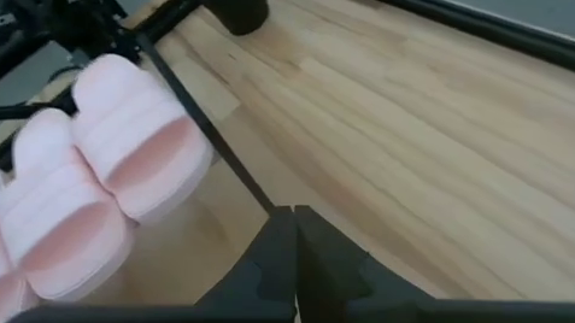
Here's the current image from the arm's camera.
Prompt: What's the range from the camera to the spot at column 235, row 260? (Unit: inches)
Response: 17.4 inches.

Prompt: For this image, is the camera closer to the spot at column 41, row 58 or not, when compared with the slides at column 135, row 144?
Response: No.

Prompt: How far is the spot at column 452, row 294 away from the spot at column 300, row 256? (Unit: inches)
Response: 12.6 inches.

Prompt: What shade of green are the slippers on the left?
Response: The slippers are not green; they are pale pink.

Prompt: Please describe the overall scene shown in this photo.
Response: The photo shows a light wooden surface with visible grain, bordered by dark rails. Open-toed slippers are grouped at the left, and a dark, rounded object stands near the top. Dark gripper fingers extend into view from the bottom edge.

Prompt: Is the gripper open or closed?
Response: It appears closed.

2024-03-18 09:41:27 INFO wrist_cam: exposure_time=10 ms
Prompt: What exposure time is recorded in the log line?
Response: The recorded exposure time is 10 ms.

